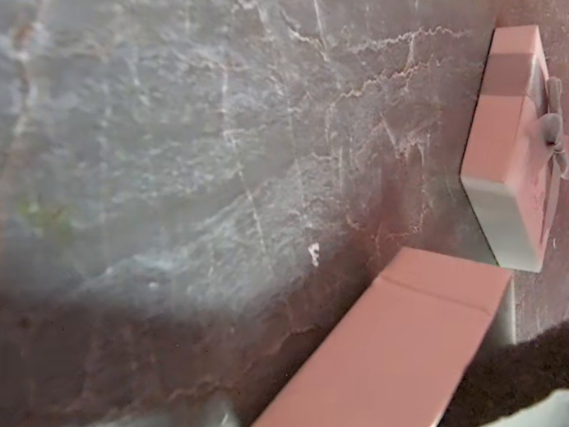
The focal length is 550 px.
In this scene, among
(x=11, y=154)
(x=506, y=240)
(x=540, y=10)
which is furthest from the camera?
(x=540, y=10)

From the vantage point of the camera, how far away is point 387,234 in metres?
0.165

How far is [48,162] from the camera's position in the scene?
7.8cm

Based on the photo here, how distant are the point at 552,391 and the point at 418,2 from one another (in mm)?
113

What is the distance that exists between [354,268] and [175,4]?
8.3cm

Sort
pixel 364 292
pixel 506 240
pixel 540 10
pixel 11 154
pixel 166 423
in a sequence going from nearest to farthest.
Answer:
pixel 11 154
pixel 166 423
pixel 364 292
pixel 506 240
pixel 540 10

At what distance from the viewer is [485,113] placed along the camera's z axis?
8.65 inches

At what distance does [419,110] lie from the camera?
177mm

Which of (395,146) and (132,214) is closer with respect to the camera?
(132,214)

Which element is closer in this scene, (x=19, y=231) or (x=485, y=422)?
(x=19, y=231)

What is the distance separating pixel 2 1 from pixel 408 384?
0.096 m

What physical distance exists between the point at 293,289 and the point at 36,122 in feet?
0.226

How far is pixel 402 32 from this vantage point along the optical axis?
16.4cm

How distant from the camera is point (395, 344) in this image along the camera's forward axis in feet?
0.419

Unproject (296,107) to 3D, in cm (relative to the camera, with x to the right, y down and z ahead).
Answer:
(0.3, -2.3, 12.3)

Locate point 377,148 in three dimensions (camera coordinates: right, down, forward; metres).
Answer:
(0.027, -0.018, 0.156)

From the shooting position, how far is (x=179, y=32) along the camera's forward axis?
0.094 metres

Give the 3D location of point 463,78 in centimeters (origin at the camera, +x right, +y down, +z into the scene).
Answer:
(7.0, -5.0, 21.1)

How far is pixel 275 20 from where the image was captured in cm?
11.4

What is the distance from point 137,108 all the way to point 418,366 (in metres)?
0.076

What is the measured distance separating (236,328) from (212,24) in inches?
2.17

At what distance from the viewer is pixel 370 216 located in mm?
155
